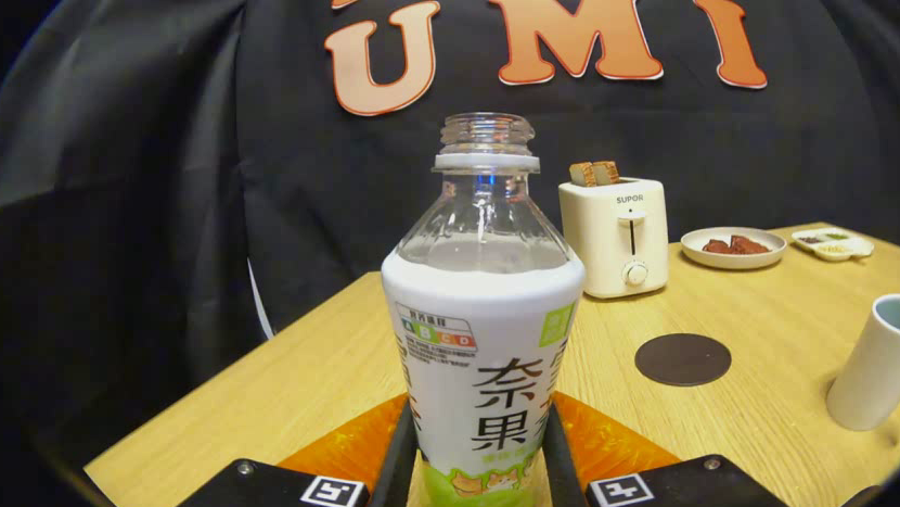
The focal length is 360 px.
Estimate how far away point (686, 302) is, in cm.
36.6
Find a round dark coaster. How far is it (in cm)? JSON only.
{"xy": [681, 360], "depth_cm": 25.7}
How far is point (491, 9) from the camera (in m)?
0.59
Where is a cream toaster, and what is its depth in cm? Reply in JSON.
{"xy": [614, 214], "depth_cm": 37.9}
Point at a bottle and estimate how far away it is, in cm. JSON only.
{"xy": [484, 270], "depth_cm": 8.3}
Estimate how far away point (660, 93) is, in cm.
59.4
